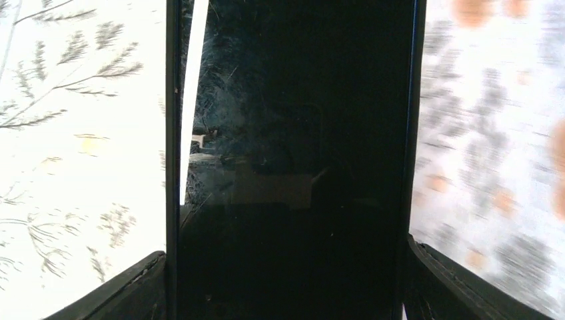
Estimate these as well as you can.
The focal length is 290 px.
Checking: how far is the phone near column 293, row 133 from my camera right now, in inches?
3.4 in

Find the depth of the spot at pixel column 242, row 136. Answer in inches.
3.3 in

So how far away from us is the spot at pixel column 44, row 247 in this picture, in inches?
5.3 in

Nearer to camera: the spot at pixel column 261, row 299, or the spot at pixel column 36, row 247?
The spot at pixel column 261, row 299

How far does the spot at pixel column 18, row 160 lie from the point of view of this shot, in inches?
5.1 in

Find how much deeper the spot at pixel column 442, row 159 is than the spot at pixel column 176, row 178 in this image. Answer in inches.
4.2 in

